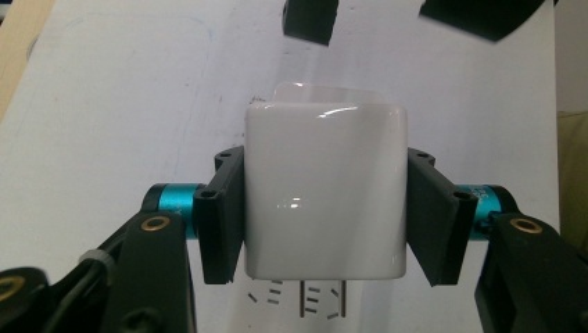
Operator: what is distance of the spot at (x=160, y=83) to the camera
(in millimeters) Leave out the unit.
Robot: 290
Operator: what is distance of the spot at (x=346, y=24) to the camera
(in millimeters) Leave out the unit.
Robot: 280
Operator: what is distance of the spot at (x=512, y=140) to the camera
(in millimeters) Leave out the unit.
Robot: 232
